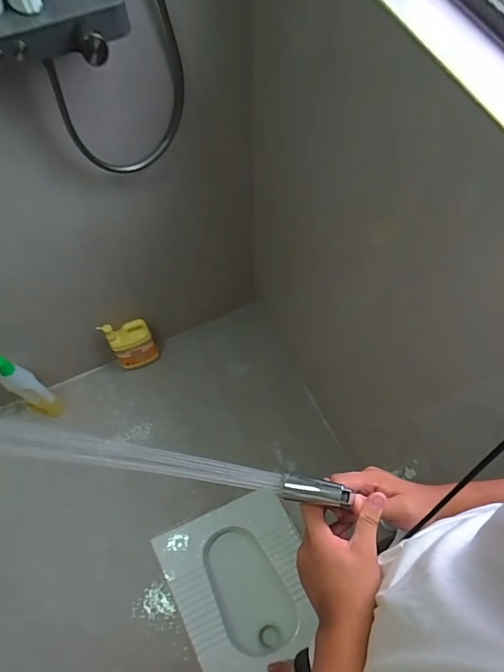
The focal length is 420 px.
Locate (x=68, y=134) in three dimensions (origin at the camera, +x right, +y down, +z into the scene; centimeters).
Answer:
(-37.2, -36.9, 101.7)

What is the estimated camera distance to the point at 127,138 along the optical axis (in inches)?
42.63

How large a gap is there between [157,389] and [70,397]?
320 mm

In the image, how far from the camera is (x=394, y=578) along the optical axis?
33.3 cm

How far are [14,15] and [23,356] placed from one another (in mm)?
892

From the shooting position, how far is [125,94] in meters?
0.993

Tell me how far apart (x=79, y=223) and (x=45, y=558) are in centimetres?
99.9

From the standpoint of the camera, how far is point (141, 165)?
115.8 cm

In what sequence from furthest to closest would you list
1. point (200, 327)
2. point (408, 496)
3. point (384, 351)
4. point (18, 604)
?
point (200, 327) → point (384, 351) → point (18, 604) → point (408, 496)

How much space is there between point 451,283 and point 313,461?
0.762m

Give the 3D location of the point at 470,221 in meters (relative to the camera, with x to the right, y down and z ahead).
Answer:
(0.654, -0.292, 1.379)

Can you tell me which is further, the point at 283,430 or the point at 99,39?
the point at 283,430

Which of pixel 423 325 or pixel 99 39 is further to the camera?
pixel 423 325

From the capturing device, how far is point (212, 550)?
4.587 ft

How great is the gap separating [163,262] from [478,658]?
1370 mm

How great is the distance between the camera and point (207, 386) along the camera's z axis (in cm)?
165.5

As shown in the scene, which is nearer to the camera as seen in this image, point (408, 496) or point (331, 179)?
point (408, 496)

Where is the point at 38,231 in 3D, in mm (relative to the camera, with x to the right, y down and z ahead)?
(-535, -222, 1191)

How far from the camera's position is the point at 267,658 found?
111.7 cm

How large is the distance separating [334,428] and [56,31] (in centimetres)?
127.9

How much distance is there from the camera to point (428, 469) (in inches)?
59.34

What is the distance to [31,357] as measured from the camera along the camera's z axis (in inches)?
55.94

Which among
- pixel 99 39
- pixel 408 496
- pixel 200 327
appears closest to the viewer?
pixel 408 496
